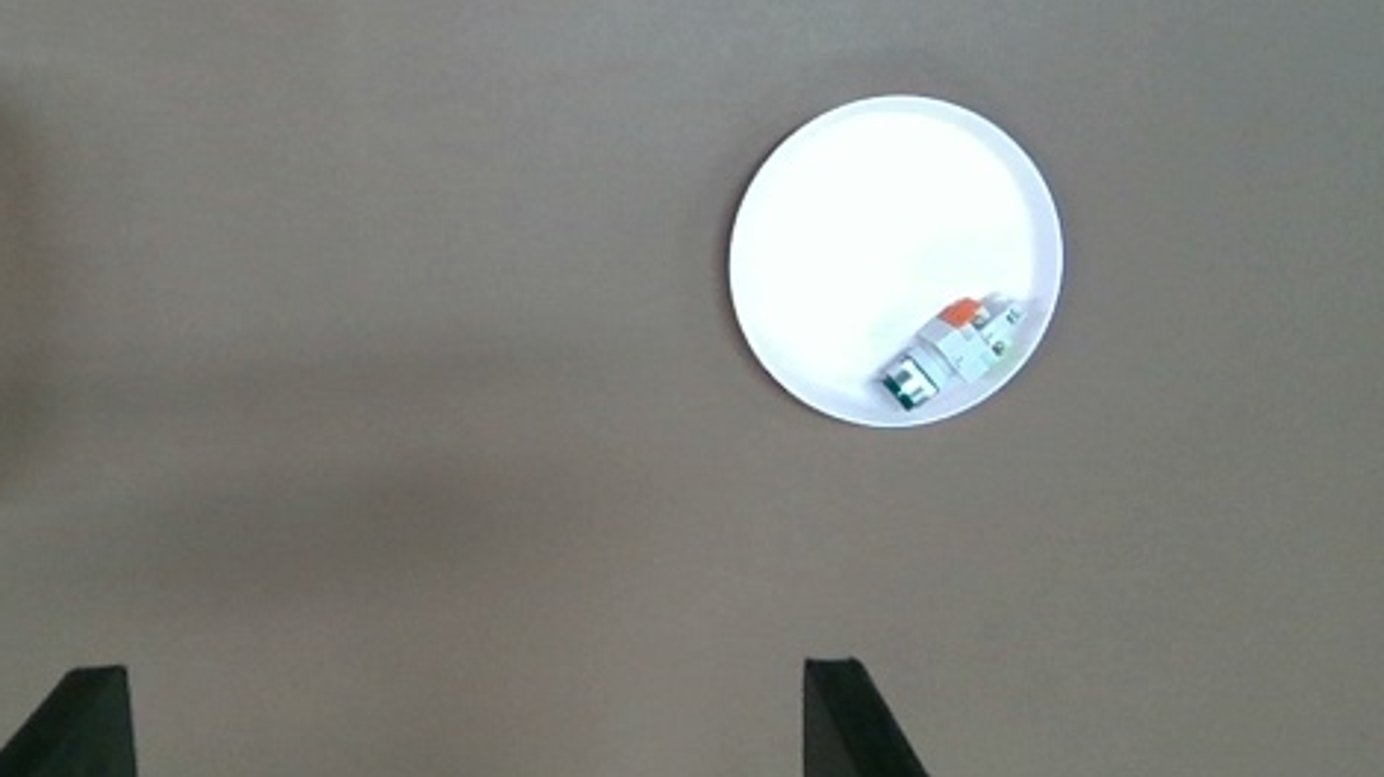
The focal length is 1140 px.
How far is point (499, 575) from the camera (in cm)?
67.3
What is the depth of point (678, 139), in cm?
64.6
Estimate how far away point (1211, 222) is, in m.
0.645
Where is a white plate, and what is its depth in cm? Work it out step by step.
Location: (899, 207)
Edges: (731, 261), (1061, 261)
Span in the image = 1061 - 731 = 330 px
Real span: about 18.5 cm
Distance from the camera = focal length * real span / span in the image = 1140 * 18.5 / 330 = 63.9 cm
